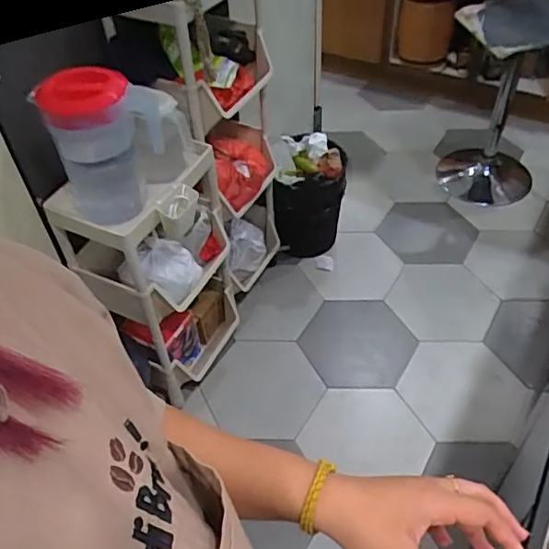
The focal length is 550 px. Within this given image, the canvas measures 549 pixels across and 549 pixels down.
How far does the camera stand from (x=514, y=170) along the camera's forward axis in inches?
94.01

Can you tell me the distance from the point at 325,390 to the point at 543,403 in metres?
0.583

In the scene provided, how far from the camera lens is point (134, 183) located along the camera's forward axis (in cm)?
127.9

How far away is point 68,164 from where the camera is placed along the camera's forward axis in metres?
1.192

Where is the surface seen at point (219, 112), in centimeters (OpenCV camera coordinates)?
(-13.7, -40.5, 138.8)

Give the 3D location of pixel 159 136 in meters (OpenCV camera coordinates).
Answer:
(-0.249, -0.299, 1.203)

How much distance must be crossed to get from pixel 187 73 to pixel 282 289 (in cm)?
80.2

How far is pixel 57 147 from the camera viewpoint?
118.0 centimetres

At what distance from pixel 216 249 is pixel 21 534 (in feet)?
4.246

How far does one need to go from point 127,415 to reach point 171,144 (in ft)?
3.468

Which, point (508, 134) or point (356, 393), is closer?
point (356, 393)

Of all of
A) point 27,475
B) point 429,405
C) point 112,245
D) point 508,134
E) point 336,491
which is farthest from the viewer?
point 508,134

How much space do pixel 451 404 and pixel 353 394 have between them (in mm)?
274

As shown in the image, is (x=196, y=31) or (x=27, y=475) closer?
(x=27, y=475)

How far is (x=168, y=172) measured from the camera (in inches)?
51.68

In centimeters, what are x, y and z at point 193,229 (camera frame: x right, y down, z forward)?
(-20.8, -11.5, 142.6)

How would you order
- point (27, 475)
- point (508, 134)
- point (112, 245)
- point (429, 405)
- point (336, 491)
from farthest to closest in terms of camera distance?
1. point (508, 134)
2. point (429, 405)
3. point (112, 245)
4. point (336, 491)
5. point (27, 475)

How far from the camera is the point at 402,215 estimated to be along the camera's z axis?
2.211 meters

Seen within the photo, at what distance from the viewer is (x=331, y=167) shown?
73.11 inches

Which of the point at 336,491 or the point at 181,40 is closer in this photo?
the point at 336,491

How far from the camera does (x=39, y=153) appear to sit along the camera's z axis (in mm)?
1215

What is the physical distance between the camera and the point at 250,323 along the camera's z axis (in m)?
1.820

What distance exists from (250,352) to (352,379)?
356 millimetres
